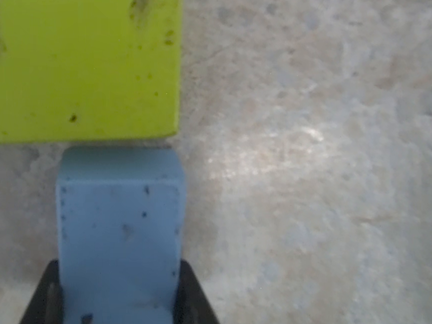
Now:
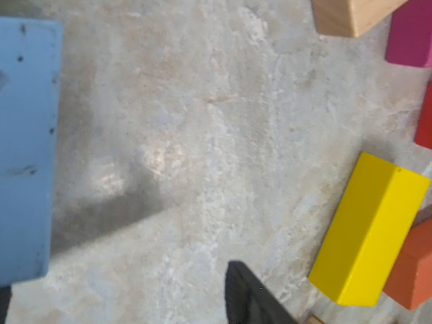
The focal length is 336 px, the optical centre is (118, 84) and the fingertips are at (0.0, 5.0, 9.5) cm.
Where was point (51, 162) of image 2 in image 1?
[171, 299]
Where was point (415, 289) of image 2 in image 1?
out of view
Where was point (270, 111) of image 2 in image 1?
out of view
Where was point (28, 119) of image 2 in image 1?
[150, 264]
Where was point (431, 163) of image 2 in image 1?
out of view
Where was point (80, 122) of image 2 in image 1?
[203, 236]
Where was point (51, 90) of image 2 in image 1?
[173, 239]
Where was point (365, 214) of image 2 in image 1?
out of view
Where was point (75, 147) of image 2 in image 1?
[198, 258]
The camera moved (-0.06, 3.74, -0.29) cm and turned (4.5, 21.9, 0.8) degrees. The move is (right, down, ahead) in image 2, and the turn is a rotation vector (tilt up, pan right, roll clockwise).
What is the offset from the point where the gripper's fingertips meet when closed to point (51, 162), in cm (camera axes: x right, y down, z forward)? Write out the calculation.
Match in image 1: (171, 299)
Lens distortion: small
Corrected for the turn = (171, 299) rotated by (-4.5, -21.9, -0.8) degrees = (44, 341)
Disparity in y = 341 - 162 = 179 px
Pixels from centre = 341 - 84 = 257 px
Depth = (focal length × move down - pixels from centre × move ahead) / disparity = (336 × 3.74 - 257 × (-0.29)) / 179 = (1256.64 - (-74.53)) / 179 = 1331.17 / 179 = 7.4 cm
Right of the camera = (x - centre x) × depth / focal length = (51 - 118) × 7.4 / 336 = -1.5 cm
Down from the camera = (y - centre y) × depth / focal length = (162 - 84) × 7.4 / 336 = 1.7 cm
Offset = (right, down, depth) - fingertips = (-1.5, 1.7, 7.4) - (0.0, 5.0, 9.5) = (-1.5, -3.3, -2.1) cm
If I closed now, would that point be between the fingertips? no
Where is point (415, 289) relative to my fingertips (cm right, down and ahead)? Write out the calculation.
Match in image 1: out of view, so can't triangulate
Depth by eye ≈ 16.6 cm
Right of the camera ≈ 14.7 cm
Down from the camera ≈ 9.5 cm
Offset = (right, down, depth) - fingertips = (14.7, 9.5, 16.6) - (0.0, 5.0, 9.5) = (14.7, 4.5, 7.1) cm
If I closed now, would that point be between the fingertips? no
